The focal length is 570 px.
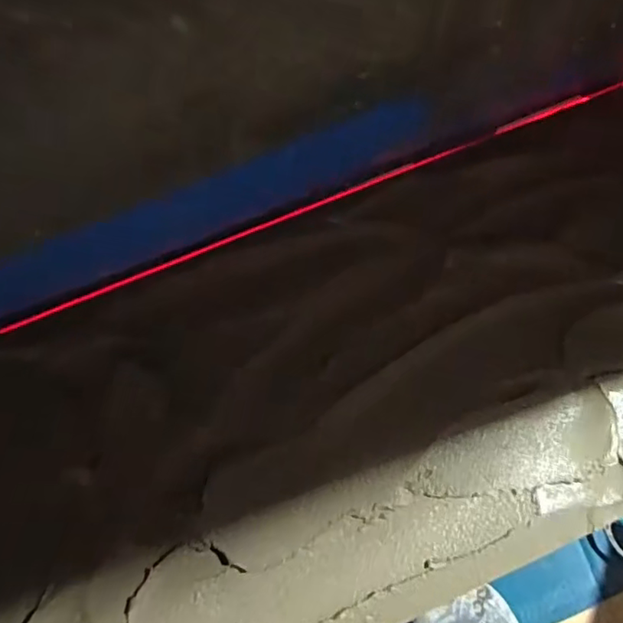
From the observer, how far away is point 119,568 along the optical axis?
0.51m

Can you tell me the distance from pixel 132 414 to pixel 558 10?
495mm

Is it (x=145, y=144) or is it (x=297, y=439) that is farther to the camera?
(x=297, y=439)

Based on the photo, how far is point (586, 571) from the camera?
52.9 cm

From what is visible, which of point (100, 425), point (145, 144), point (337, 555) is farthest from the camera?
point (100, 425)

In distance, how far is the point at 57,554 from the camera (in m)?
0.52

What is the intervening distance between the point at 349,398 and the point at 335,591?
0.530ft

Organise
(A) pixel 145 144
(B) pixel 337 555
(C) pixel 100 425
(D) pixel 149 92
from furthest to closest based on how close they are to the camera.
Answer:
(C) pixel 100 425 > (B) pixel 337 555 > (A) pixel 145 144 > (D) pixel 149 92

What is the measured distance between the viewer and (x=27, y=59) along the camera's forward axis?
0.878 feet

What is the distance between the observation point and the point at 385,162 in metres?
0.57

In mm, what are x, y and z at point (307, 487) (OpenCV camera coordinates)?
(1, 154, 505)

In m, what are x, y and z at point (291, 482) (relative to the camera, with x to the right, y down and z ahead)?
(-0.013, 0.150, 0.505)

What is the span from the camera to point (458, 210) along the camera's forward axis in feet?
1.82

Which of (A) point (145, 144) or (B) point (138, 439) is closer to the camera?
(A) point (145, 144)

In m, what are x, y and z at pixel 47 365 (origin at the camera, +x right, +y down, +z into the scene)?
(-0.236, 0.049, 0.556)

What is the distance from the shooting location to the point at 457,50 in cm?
39.7

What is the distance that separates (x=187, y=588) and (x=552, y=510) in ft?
1.04

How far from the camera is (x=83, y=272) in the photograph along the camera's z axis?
25.81 inches

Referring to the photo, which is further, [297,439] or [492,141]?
[492,141]

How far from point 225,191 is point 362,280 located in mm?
154

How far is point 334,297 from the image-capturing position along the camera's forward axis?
54.3 centimetres

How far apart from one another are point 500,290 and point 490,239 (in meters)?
0.05

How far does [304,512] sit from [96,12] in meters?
0.40
